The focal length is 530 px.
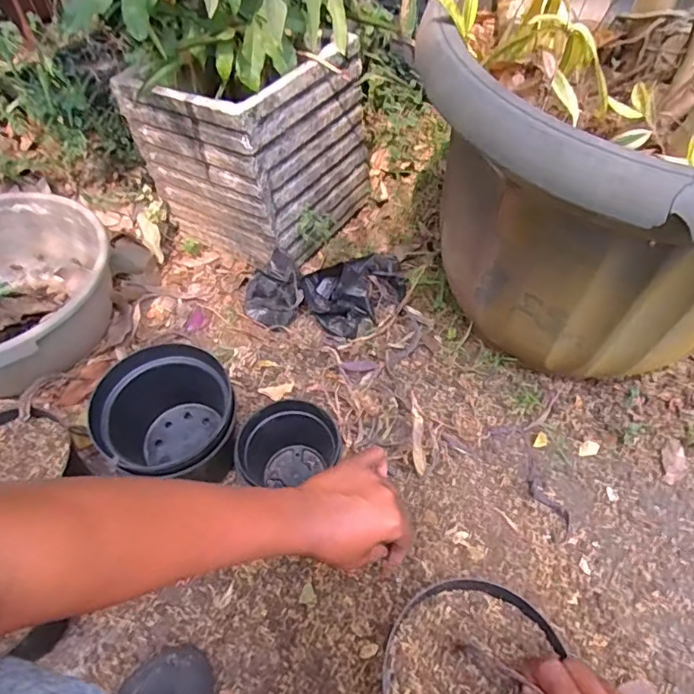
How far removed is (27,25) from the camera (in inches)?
50.63

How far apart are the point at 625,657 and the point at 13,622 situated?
661 mm

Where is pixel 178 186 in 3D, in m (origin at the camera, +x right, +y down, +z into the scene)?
(-0.323, -0.309, 1.017)

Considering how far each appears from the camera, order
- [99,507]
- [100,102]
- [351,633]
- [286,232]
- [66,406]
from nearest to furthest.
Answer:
[99,507], [351,633], [66,406], [286,232], [100,102]

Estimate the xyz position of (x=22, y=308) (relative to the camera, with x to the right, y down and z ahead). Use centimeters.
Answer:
(-57.7, -6.8, 93.9)

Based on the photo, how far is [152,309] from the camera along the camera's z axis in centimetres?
96.0

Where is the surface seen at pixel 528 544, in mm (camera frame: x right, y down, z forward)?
(230, 250, 667)

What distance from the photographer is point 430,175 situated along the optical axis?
1.213 meters

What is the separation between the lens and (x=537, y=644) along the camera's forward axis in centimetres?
49.5

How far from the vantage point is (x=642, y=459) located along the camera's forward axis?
0.784 m

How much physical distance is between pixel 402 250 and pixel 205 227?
400mm

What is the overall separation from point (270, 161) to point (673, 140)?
55.9 centimetres

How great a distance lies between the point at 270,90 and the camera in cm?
80.7

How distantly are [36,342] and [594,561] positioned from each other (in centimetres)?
82.2

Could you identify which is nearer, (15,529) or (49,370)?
(15,529)

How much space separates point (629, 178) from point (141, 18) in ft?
2.348

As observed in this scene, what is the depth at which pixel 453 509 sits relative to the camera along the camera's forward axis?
0.644 metres

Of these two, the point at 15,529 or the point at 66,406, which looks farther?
the point at 66,406

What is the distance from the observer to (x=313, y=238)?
104.9 centimetres

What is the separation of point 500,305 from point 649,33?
378 mm

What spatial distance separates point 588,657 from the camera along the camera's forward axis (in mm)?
625

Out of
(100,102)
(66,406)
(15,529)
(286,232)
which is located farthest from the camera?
(100,102)

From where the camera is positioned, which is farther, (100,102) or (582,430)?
(100,102)
